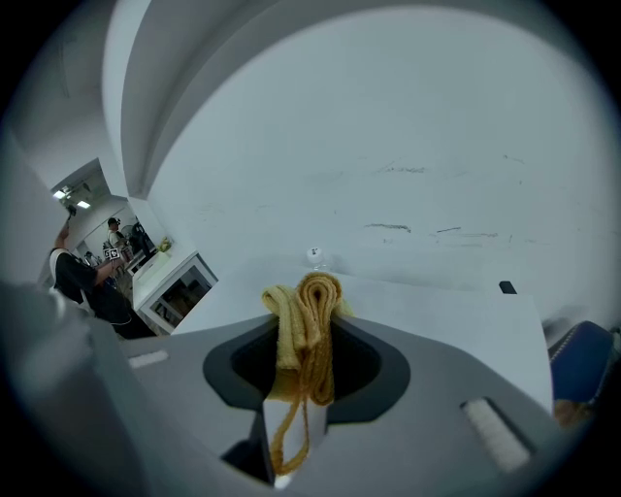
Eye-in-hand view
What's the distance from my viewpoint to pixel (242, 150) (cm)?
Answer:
Around 28.1 cm.
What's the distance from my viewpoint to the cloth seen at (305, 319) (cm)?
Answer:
Around 9.5 cm.
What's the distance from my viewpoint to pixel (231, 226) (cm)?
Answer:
Around 48.9 cm.
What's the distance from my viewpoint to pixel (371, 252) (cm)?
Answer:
Around 29.6 cm.
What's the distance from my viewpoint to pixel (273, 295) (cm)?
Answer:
Around 10.3 cm.
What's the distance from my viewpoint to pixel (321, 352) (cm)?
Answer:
Around 8.3 cm.
